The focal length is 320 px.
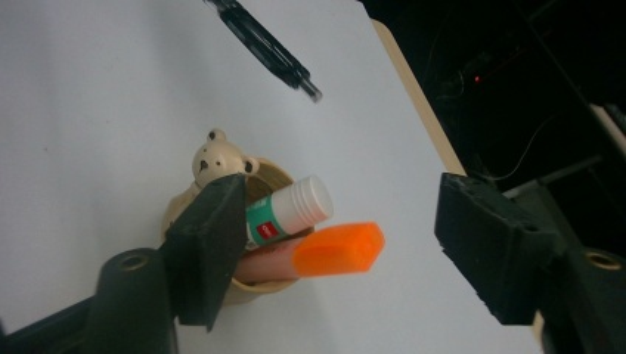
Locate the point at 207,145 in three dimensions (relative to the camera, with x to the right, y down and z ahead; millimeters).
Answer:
(-50, -15, 152)

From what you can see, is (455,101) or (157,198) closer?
(157,198)

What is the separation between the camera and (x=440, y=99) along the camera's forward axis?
1795 millimetres

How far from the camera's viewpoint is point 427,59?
4.637 feet

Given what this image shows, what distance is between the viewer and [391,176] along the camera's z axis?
388mm

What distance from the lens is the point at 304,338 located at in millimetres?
235

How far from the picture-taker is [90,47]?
0.819ft

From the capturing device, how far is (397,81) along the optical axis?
0.514 m

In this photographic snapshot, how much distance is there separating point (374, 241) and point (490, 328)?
0.307 metres

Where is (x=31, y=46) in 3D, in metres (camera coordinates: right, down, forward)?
(-0.198, -0.092, 0.226)

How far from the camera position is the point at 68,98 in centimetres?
22.3

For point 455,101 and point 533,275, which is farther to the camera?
point 455,101

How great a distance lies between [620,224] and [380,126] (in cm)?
150.9

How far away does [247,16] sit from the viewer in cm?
14.5

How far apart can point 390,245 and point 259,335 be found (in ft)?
0.545

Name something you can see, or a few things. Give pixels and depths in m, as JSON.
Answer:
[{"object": "orange cap", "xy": [340, 248], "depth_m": 0.141}]

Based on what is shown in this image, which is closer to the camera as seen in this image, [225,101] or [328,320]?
[328,320]
